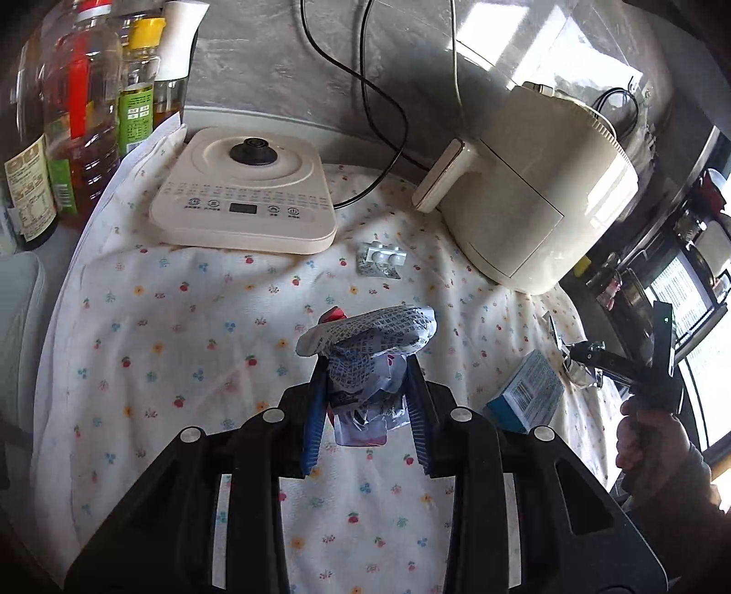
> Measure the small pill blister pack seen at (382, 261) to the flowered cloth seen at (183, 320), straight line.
~17.6 centimetres
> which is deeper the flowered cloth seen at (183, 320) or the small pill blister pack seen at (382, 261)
the small pill blister pack
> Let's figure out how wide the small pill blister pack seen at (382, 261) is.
~3.1 centimetres
